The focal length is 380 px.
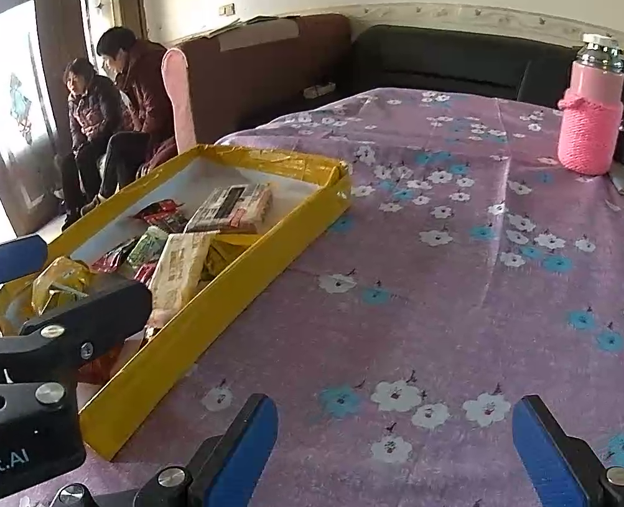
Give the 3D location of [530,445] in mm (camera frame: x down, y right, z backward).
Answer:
(50, 56, -79)

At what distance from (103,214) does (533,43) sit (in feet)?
5.124

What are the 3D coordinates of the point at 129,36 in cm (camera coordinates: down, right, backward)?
(-104.8, -93.3, -148.3)

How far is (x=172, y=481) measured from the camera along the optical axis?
71mm

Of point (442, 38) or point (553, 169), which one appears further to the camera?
point (442, 38)

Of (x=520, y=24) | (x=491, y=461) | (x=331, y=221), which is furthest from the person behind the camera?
(x=520, y=24)

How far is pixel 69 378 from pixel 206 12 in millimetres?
3005

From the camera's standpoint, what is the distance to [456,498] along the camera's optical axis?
14.1 cm

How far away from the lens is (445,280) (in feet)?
0.867

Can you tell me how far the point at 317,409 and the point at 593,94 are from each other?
17.40 inches

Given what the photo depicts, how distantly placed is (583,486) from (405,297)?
20.5 cm

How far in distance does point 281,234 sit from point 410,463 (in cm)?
17.7

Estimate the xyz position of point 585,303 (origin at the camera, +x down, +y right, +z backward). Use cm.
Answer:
(3.2, 19.4, -22.2)

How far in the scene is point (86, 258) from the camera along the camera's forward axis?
1.153ft

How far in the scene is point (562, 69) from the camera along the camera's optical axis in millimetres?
1095

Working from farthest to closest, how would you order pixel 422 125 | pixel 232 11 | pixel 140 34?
pixel 140 34 → pixel 232 11 → pixel 422 125

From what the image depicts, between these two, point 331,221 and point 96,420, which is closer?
point 96,420

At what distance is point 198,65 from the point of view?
1245mm

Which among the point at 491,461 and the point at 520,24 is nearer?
the point at 491,461

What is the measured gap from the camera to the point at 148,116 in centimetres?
164.6

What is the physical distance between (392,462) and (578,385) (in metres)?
0.121

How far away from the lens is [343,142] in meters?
0.440

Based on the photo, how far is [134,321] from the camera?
12.0 centimetres
